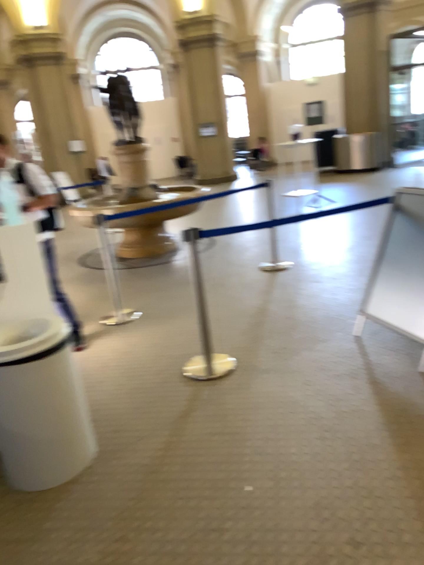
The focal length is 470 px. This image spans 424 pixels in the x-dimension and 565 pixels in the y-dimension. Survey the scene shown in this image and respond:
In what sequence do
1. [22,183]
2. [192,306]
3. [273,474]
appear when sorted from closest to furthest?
[273,474]
[22,183]
[192,306]

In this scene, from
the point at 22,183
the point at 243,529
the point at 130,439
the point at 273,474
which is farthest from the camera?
the point at 22,183

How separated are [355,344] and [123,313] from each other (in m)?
2.11

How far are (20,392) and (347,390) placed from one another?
1743mm

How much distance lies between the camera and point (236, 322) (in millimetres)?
3811

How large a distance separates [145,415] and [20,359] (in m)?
0.90

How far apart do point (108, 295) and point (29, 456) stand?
2.82 metres

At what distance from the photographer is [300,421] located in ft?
8.05

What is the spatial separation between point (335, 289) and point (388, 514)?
2654 mm

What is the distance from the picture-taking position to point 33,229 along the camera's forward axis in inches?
100

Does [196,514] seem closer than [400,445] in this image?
Yes

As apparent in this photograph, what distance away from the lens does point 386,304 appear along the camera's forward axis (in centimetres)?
305

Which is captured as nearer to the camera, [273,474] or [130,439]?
[273,474]

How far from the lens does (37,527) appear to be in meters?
1.98

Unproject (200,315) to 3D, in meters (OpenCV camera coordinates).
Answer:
(-0.07, 0.22, 2.88)

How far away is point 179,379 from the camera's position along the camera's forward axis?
304cm

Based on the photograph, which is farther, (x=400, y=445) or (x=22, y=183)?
(x=22, y=183)

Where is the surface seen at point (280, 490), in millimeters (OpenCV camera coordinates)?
(292, 904, 2012)

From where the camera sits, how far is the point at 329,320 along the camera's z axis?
12.1ft

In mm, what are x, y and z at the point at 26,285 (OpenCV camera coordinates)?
(-991, 21, 2479)

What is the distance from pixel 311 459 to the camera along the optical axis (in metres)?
2.17

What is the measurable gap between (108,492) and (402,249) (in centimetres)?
226

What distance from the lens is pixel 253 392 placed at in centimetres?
278
